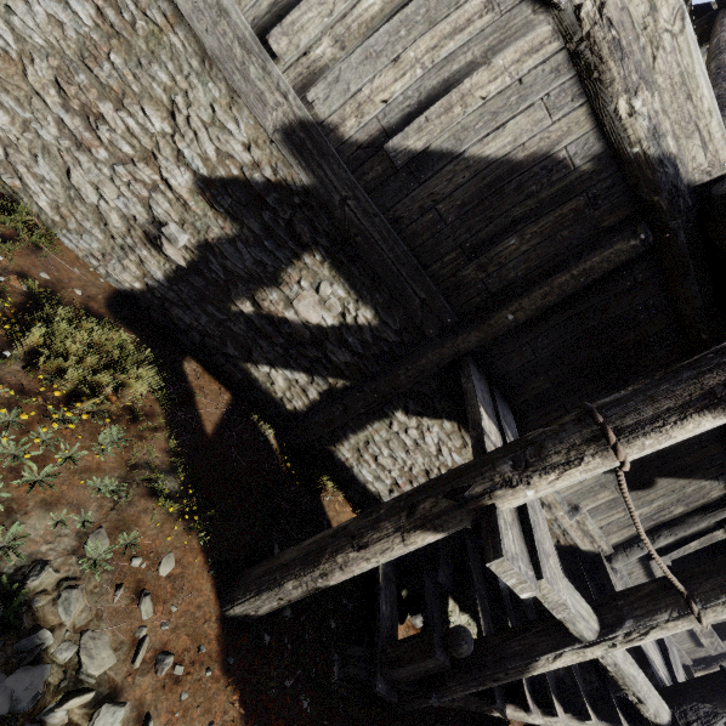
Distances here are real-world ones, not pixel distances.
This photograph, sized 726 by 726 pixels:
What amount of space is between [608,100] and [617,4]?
641 millimetres

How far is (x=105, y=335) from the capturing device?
387 cm

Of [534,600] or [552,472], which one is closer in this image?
[552,472]

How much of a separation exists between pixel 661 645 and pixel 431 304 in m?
7.60

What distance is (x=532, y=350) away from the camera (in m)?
4.62

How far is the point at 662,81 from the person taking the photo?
336cm

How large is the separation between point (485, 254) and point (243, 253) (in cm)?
258

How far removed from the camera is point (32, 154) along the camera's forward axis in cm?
388

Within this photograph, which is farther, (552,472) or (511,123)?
(511,123)

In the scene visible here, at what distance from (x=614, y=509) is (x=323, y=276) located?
5597 millimetres

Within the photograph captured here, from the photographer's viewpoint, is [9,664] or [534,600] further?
[534,600]

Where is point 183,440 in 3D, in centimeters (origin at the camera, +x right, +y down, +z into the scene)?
(-190, 82, 417)

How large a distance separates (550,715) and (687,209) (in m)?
5.68

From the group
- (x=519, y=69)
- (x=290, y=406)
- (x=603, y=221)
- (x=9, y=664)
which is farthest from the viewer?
(x=290, y=406)

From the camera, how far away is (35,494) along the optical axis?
2928 mm

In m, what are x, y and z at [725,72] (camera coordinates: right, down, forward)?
(4.26, -3.41, 4.53)

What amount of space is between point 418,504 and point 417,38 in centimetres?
381

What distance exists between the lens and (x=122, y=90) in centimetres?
358

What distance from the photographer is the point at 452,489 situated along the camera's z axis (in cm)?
284

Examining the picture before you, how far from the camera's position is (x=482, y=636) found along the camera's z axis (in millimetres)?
4199

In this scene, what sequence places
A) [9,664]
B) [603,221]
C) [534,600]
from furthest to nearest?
[534,600] → [603,221] → [9,664]

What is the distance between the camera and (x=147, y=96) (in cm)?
359

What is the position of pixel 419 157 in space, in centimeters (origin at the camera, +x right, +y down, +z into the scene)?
(55, -196, 374)
